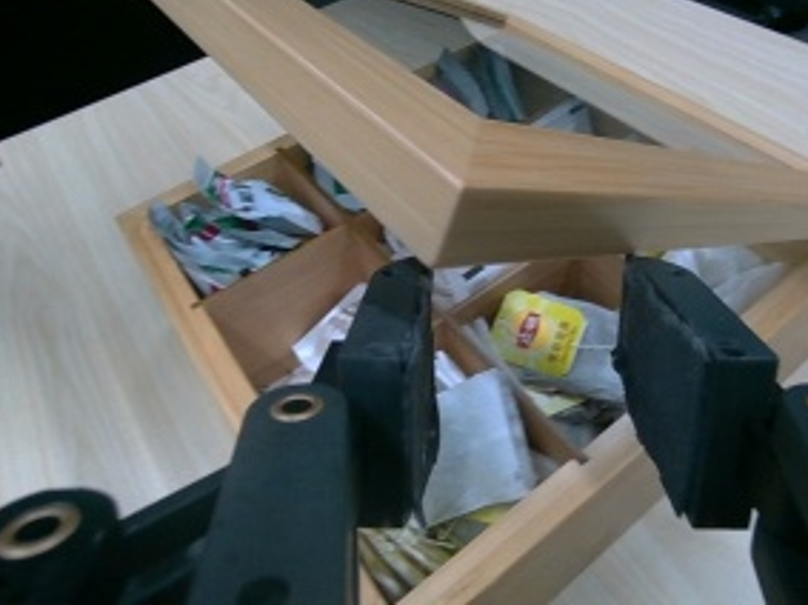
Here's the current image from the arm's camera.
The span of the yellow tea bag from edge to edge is 3.1cm.
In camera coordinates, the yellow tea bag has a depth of 23.2cm.
